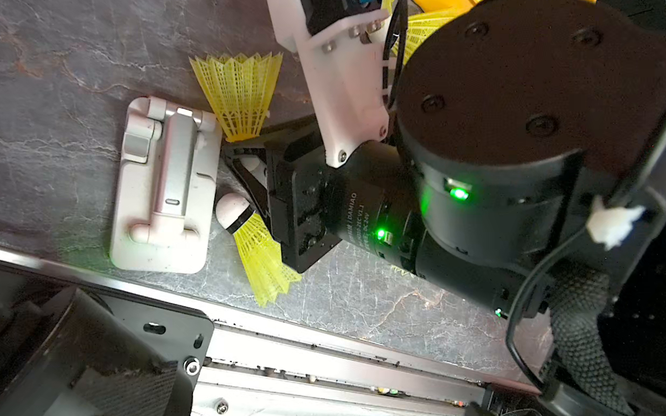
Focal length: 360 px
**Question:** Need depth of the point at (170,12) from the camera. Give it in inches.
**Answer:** 9.8 in

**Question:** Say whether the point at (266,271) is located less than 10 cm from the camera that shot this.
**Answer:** no

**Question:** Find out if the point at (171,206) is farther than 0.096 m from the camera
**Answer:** yes

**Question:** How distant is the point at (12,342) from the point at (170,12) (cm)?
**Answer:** 21.4 cm

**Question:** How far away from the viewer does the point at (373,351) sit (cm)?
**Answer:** 38.7 cm

